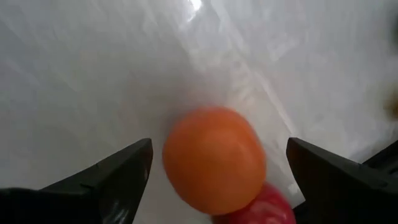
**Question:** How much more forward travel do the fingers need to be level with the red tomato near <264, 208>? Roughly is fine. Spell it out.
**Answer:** forty-two millimetres

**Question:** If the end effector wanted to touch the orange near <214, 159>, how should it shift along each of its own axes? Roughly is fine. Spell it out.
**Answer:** one millimetre left, twenty millimetres down, seventeen millimetres forward

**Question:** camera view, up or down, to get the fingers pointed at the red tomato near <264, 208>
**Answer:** down

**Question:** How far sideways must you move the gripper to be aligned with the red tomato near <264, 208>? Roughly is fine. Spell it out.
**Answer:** forty-seven millimetres right

